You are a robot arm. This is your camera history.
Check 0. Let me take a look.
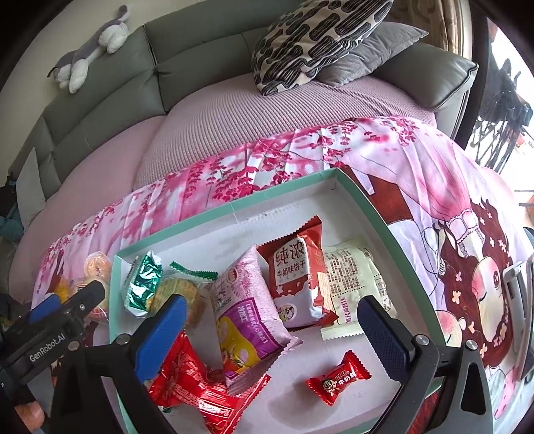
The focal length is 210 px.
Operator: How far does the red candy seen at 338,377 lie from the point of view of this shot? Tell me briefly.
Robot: Around 4.5 inches.
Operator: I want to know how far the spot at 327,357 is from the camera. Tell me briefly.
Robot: Approximately 5.4 inches.
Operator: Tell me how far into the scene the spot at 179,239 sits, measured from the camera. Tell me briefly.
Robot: Close to 8.8 inches.
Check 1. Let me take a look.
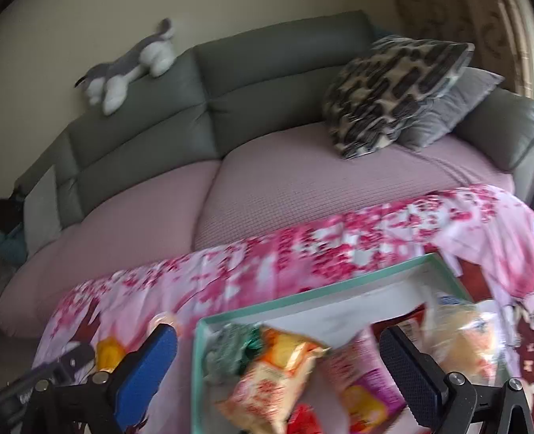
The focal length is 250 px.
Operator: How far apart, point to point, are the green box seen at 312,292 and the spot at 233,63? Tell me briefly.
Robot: About 37.2 inches, straight-line.
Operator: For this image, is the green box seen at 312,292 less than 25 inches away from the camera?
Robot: yes
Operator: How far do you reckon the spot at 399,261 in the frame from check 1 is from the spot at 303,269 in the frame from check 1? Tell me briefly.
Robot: About 5.1 inches, straight-line.
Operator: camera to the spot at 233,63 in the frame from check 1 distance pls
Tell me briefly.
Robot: Somewhere near 33.3 inches.
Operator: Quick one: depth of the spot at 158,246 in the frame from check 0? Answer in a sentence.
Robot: It's roughly 8.6 inches from the lens.
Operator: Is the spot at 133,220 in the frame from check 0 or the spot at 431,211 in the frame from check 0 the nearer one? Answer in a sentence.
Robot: It's the spot at 431,211 in the frame from check 0.
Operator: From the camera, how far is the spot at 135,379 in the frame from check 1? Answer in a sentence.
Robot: That's 2.5 inches.
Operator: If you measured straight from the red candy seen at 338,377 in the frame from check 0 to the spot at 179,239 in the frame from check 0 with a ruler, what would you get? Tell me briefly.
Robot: Looks like 8.3 inches.
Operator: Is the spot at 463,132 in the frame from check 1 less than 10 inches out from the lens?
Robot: no
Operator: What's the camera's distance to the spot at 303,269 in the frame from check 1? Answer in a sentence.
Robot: I'd estimate 12.1 inches.
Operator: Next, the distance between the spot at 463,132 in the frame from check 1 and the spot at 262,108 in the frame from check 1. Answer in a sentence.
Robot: My estimate is 26.3 inches.
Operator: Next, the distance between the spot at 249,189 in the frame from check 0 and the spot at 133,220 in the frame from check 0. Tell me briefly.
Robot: Close to 7.7 inches.
